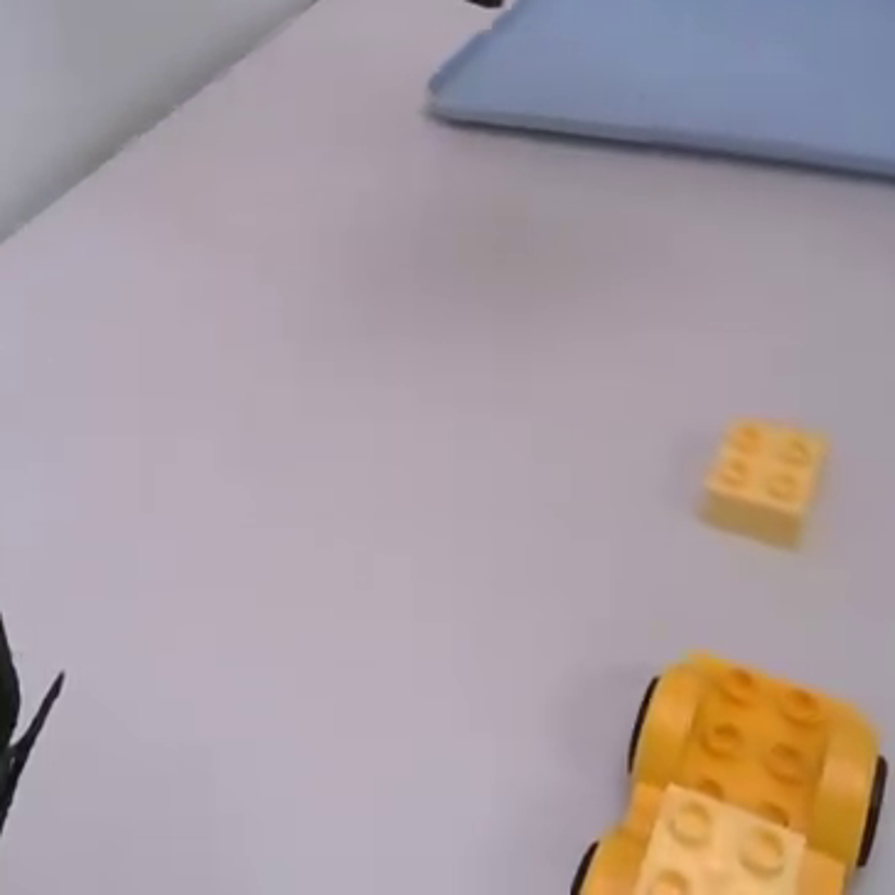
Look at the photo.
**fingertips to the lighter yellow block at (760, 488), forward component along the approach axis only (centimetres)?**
18.8 cm along the approach axis.

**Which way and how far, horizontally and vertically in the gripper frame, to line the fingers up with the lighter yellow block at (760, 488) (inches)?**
Move 3.7 in to the right and 4.6 in down.

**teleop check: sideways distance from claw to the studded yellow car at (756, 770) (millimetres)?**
Maybe 71 mm to the right.

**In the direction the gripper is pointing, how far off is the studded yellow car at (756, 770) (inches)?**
About 3.7 in, forward only.

